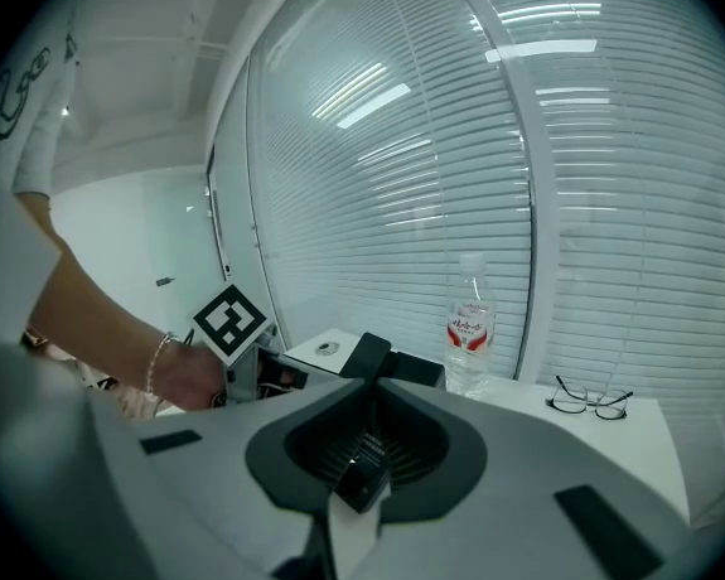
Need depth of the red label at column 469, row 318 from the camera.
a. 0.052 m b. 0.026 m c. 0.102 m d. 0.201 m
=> d
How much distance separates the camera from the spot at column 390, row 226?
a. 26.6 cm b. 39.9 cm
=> b
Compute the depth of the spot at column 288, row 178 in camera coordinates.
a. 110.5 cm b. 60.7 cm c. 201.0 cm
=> b
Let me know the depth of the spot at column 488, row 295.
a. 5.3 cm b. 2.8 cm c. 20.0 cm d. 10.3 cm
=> c
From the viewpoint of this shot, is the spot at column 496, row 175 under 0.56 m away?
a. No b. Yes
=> b
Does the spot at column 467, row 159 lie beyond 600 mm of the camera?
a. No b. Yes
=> a
